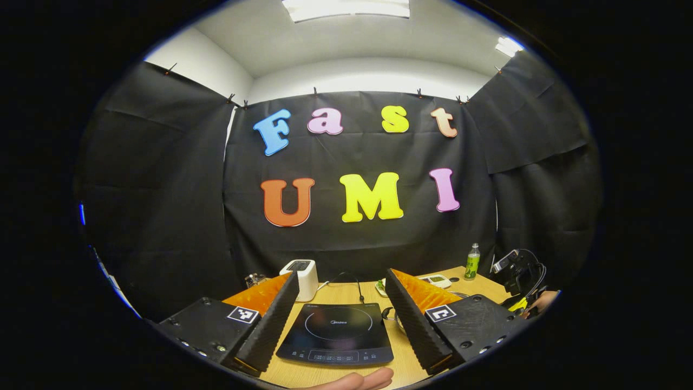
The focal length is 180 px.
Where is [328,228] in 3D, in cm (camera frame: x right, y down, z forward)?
(-8.6, 18.3, 90.0)

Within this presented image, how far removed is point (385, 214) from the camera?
90.9 centimetres

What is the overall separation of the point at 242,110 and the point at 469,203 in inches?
68.10

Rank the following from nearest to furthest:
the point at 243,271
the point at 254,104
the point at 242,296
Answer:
the point at 242,296 < the point at 243,271 < the point at 254,104

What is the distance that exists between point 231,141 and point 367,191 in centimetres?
96.3

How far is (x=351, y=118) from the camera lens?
995mm

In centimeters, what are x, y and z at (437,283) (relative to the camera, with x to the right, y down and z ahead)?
(40.8, 42.3, 59.2)

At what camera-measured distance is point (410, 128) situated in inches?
39.29

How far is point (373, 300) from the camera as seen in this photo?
0.57 m

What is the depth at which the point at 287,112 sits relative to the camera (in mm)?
973

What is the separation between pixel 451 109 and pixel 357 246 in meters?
1.33

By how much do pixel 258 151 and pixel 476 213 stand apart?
56.55 inches

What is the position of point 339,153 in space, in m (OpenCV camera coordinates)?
(-0.031, -0.290, 0.970)

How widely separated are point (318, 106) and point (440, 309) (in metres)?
1.23

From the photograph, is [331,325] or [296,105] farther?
[296,105]

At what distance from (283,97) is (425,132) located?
1.04 m

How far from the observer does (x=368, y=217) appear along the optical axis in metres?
0.91

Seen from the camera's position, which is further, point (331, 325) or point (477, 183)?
point (477, 183)

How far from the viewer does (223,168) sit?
2.937 ft

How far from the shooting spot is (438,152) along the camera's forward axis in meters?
0.95

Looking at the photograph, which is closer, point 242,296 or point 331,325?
point 242,296

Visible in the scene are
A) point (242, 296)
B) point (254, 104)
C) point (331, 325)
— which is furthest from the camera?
point (254, 104)

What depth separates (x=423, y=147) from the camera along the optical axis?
95.1 centimetres
